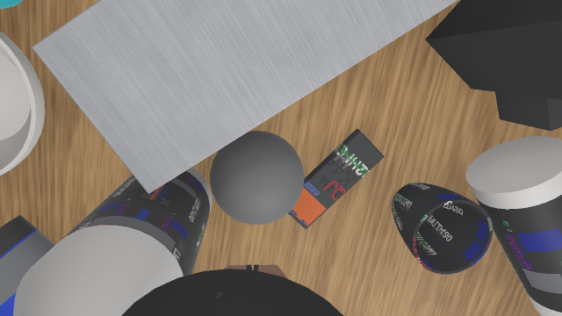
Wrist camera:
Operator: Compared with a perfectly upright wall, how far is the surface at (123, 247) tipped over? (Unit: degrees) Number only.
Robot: 1
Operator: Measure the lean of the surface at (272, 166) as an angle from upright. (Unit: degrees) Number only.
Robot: 54
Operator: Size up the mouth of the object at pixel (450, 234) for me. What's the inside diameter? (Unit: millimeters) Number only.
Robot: 53
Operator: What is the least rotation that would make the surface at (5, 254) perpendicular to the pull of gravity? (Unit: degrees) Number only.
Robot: 54
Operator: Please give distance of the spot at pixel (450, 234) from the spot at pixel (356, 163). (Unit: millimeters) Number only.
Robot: 96
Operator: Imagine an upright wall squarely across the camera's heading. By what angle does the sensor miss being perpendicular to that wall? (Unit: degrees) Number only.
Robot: 16
